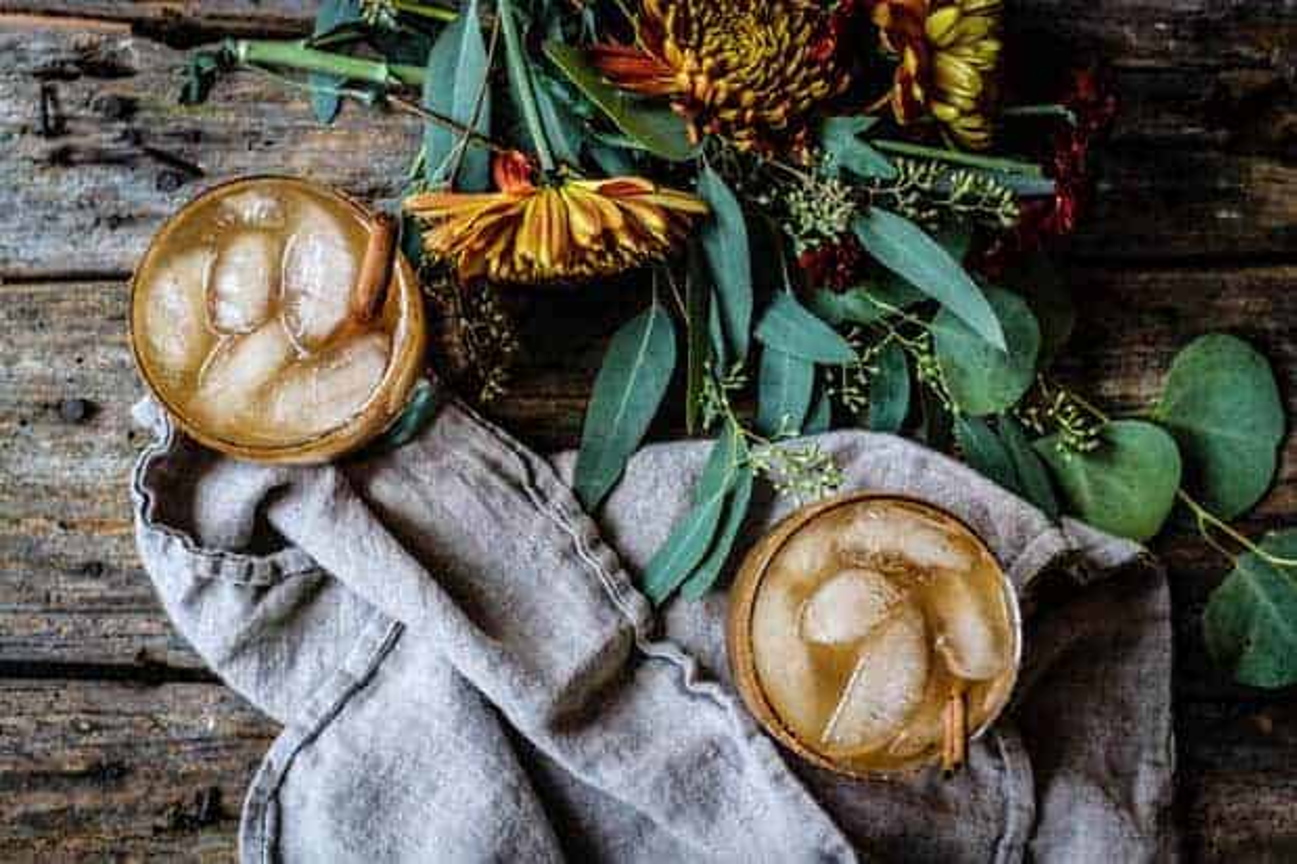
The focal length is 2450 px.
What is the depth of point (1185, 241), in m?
0.849
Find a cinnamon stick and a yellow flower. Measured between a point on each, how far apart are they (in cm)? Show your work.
Cinnamon stick: at (375, 270), depth ≈ 73.0 cm
Yellow flower: at (553, 226), depth ≈ 71.0 cm
Offset across the image ≈ 5.5 cm
Depth offset = 73.0 - 71.0 = 2.0 cm
Distance = √(offset across the image² + depth offset²) = √(5.5² + 2.0²) = 5.9 cm
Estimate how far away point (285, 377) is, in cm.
76.2
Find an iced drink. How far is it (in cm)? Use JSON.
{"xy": [877, 634], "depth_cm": 74.7}
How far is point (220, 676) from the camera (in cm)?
80.5
